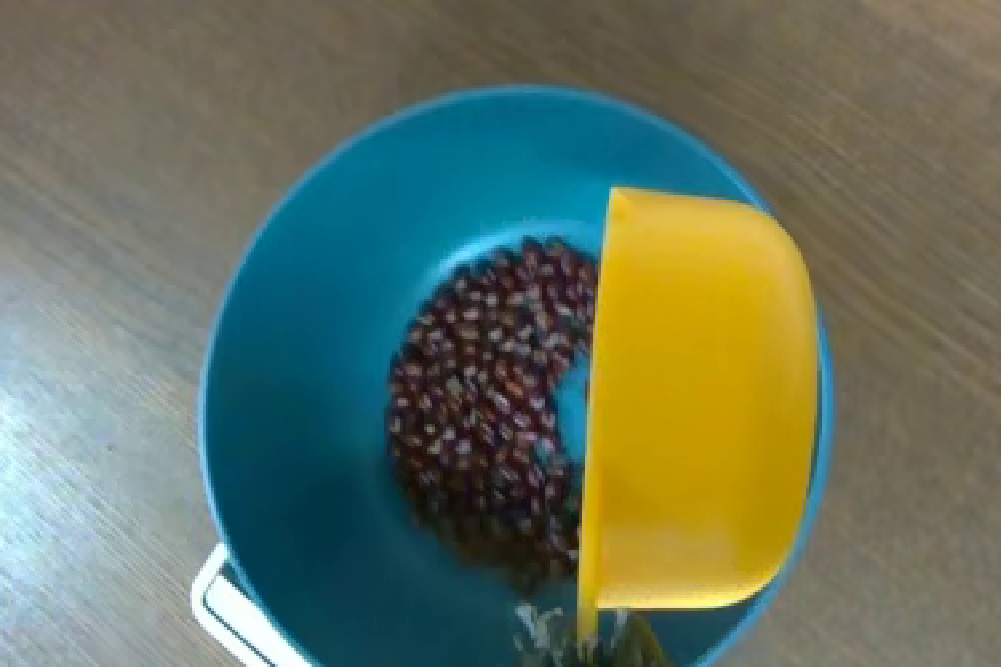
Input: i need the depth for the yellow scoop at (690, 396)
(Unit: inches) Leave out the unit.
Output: 3.7
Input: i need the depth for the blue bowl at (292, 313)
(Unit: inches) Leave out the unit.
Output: 10.2
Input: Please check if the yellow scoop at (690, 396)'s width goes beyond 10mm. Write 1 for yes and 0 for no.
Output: 1
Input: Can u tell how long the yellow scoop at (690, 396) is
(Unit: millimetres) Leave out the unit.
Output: 49
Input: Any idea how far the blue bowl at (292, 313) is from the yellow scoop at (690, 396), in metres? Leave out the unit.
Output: 0.195
